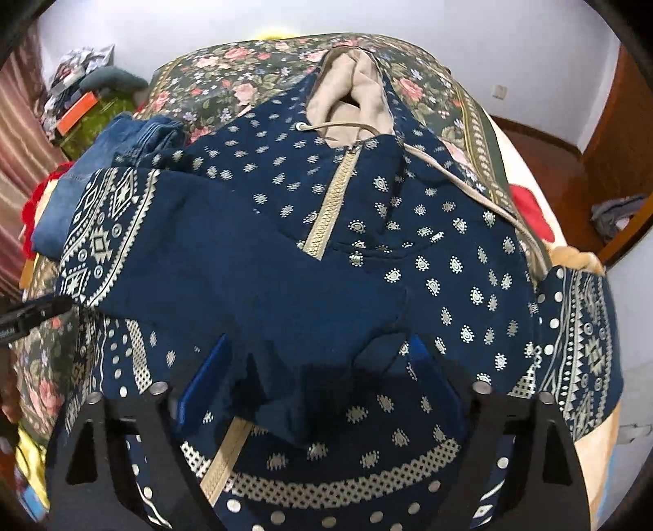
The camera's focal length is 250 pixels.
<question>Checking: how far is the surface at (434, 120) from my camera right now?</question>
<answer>12.1 inches</answer>
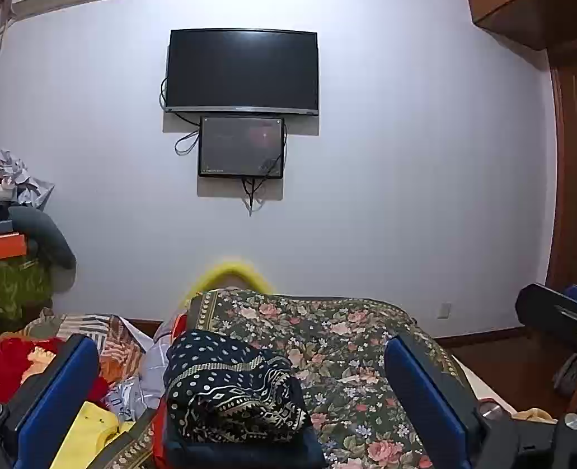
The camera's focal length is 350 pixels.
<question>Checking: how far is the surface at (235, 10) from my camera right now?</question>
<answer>56.7 inches</answer>
